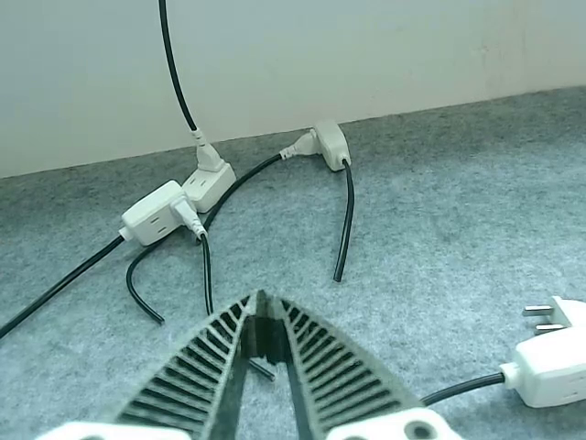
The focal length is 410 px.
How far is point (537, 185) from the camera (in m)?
0.314
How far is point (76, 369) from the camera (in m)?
0.244
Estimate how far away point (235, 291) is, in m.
0.274
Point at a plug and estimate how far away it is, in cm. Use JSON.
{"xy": [546, 371], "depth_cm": 17.6}
